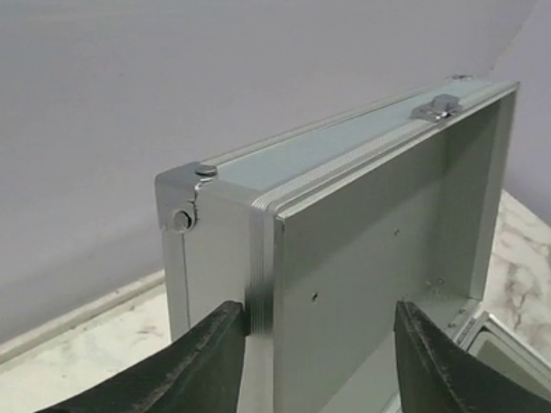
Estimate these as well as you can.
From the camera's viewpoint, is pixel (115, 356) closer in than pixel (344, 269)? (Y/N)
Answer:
N.
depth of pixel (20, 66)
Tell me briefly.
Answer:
It's 9.6 inches away.
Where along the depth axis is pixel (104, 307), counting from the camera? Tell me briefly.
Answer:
I'd estimate 16.5 inches.
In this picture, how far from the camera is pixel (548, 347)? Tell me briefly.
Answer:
Roughly 22.4 inches.
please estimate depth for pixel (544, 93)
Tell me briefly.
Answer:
About 31.0 inches.
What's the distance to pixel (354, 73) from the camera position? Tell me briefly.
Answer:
I'd say 19.0 inches.
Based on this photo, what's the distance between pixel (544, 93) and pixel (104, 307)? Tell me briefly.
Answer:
27.1 inches or so.
